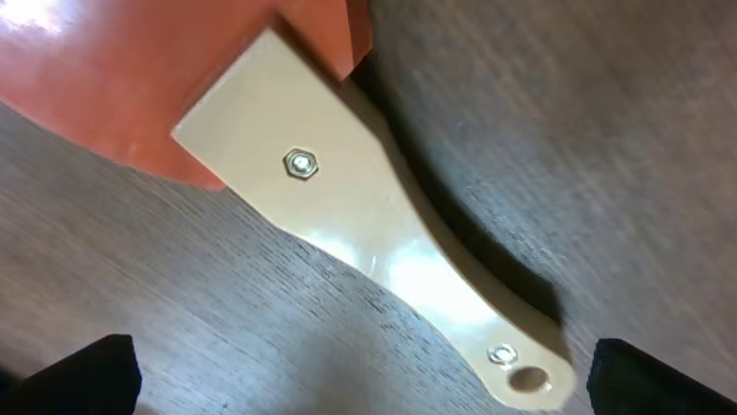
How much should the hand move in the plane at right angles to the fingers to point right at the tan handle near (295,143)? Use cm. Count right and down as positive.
[-1.4, -3.9]
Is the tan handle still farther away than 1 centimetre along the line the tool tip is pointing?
yes
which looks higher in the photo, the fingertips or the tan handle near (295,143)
the tan handle near (295,143)
